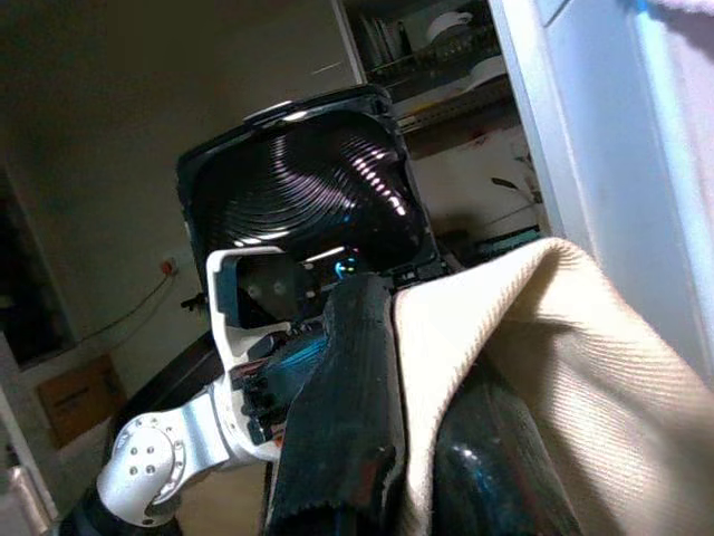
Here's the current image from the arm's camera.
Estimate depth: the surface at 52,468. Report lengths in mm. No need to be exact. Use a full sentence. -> The surface at 52,468 sits 642 millimetres from the camera.
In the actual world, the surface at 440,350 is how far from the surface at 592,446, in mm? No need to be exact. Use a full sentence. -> Taking depth into account, the surface at 440,350 and the surface at 592,446 are 37 millimetres apart.
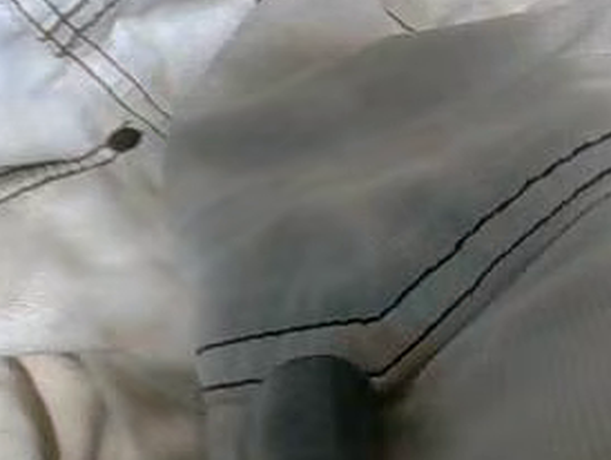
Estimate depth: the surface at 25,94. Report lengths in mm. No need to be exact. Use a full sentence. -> The surface at 25,94 sits 204 millimetres from the camera.
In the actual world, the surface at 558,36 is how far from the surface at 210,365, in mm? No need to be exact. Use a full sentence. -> Taking depth into account, the surface at 558,36 and the surface at 210,365 are 67 millimetres apart.
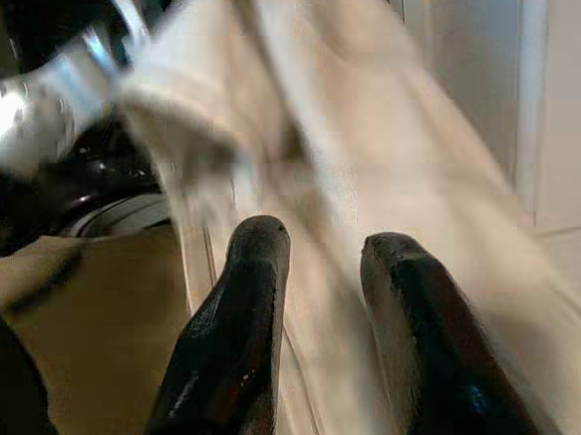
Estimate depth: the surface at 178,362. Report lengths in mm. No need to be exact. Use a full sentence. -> The surface at 178,362 sits 61 millimetres from the camera.
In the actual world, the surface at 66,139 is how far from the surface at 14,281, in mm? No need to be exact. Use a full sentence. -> Taking depth into account, the surface at 66,139 and the surface at 14,281 are 326 millimetres apart.
